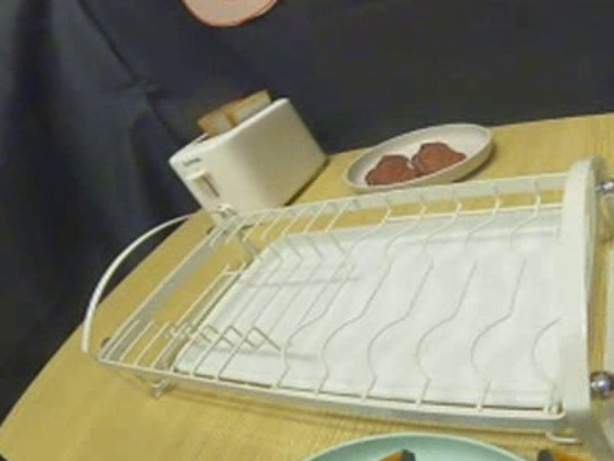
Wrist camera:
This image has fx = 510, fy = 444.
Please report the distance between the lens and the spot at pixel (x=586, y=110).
60.1 cm
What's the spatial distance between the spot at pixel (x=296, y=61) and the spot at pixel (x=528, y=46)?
36.7 cm
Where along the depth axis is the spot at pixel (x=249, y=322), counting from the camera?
49.5 cm
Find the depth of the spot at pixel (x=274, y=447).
34.9 cm
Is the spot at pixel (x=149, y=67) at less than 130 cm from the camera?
yes
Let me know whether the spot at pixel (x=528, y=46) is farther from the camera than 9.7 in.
yes
